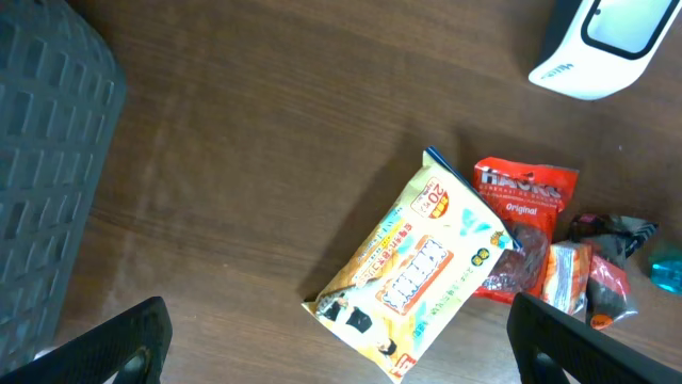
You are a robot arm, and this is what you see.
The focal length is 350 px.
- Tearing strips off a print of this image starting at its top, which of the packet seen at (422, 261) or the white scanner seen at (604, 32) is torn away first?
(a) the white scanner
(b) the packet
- a
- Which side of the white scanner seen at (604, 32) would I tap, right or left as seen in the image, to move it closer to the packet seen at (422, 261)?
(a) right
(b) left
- a
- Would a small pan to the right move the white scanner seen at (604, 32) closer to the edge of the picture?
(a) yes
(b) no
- b
